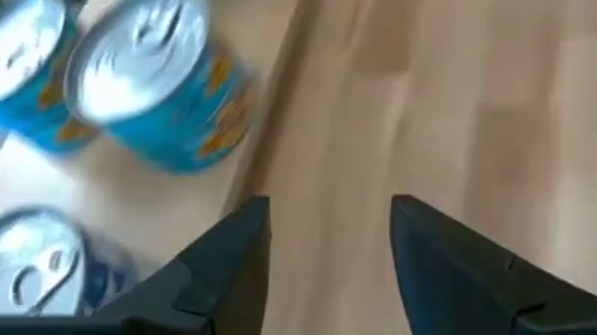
Operator: From the camera, how far is the blue-labelled tin at (x=166, y=74)?
Robot: Roughly 22.9 centimetres.
Operator: What's the distance from my viewpoint to the spot at pixel (x=409, y=78)?
Robot: Roughly 31.1 centimetres.
Operator: How distant is the blue-labelled tin at (x=166, y=74) from the spot at pixel (x=211, y=156)?
Robot: Roughly 5.6 centimetres.
Operator: I need to know which is nearer the camera, the spot at pixel (x=248, y=134) or the spot at pixel (x=100, y=268).
Robot: The spot at pixel (x=100, y=268).
Operator: Estimate the real-world distance between the spot at pixel (x=405, y=283) and the spot at pixel (x=409, y=78).
Robot: Roughly 23.2 centimetres.
Operator: Which is at a greater distance from the camera, the spot at pixel (x=405, y=283) or the spot at pixel (x=145, y=137)?
Robot: The spot at pixel (x=145, y=137).
